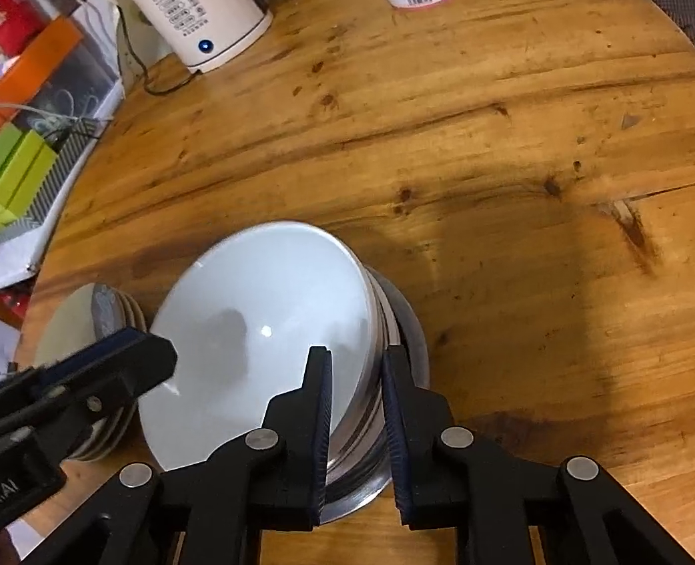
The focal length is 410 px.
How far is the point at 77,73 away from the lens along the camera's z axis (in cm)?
62.5

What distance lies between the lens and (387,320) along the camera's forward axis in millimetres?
142

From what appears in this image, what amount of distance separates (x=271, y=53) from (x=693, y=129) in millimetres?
434

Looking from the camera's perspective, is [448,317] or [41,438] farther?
[448,317]

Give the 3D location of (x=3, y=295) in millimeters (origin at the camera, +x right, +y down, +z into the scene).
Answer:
(-991, 61, 873)

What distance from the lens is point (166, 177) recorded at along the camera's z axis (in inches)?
15.23

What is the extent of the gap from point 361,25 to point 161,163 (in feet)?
0.869

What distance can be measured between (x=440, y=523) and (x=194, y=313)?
0.144 meters

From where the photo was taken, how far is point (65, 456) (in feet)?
0.305

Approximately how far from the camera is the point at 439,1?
0.334 meters

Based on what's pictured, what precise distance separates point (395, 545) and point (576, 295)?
146 mm

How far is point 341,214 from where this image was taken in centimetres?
26.2

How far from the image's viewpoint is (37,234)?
52.7cm

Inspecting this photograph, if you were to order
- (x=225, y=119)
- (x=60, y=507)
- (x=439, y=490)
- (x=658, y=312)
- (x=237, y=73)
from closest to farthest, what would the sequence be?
(x=439, y=490)
(x=658, y=312)
(x=60, y=507)
(x=225, y=119)
(x=237, y=73)

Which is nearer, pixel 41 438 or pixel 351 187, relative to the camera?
pixel 41 438

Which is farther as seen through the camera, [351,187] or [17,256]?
[17,256]

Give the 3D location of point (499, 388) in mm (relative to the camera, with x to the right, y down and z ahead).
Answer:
(69, 49, 175)

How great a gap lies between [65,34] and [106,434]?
778 millimetres

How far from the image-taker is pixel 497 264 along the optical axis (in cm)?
20.2

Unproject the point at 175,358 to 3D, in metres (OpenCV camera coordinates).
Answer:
(-0.064, 0.029, 0.143)

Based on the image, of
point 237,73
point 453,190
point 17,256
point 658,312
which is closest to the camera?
point 658,312

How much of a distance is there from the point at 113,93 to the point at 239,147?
22.70 inches

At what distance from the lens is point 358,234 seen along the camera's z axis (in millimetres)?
249
